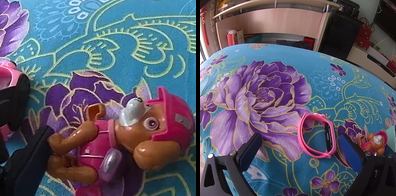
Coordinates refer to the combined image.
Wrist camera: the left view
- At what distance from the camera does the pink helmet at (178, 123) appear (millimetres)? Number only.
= 95
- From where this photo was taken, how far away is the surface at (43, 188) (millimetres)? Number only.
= 118
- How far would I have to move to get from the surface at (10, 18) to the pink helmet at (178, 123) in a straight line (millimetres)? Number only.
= 215
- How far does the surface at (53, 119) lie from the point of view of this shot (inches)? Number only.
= 5.6
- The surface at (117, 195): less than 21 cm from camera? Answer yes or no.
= Yes
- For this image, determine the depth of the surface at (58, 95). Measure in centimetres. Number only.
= 15.3
